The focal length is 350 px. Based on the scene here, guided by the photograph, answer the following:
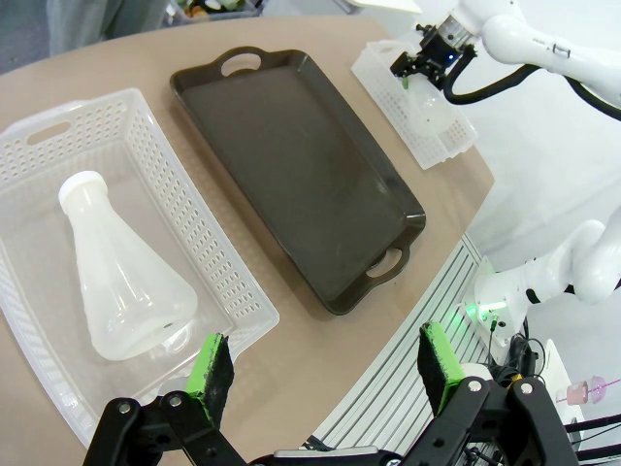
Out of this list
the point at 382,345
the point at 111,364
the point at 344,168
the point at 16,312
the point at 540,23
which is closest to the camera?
the point at 16,312

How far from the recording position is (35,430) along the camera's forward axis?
218 mm

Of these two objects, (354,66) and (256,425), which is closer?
(256,425)

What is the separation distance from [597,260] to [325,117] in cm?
62.4

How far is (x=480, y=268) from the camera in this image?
0.911 metres

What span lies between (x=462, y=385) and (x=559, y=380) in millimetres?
1237

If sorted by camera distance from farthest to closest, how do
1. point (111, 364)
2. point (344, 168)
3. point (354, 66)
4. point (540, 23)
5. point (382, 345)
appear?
point (540, 23) → point (354, 66) → point (344, 168) → point (382, 345) → point (111, 364)

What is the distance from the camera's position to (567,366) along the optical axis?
4.536ft

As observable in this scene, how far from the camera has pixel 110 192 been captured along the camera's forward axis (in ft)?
1.128

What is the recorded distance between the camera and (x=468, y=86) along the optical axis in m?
1.278

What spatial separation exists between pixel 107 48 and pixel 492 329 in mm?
1021

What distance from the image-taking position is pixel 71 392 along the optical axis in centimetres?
25.4

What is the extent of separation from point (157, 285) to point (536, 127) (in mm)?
1462

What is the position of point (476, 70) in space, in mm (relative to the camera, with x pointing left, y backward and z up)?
(-688, -1214, 685)

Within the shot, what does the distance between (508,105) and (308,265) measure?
4.111 ft

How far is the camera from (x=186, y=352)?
333 millimetres

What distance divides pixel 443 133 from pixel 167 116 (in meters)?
0.645

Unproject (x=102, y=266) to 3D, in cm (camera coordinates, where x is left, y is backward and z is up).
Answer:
(16.8, -25.3, -2.3)

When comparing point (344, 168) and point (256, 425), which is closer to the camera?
point (256, 425)

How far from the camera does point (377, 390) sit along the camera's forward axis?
0.600m

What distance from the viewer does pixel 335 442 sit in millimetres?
527

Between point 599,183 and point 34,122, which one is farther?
point 599,183

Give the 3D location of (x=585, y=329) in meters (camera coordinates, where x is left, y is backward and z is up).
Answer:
(-1.310, -1.255, -0.434)
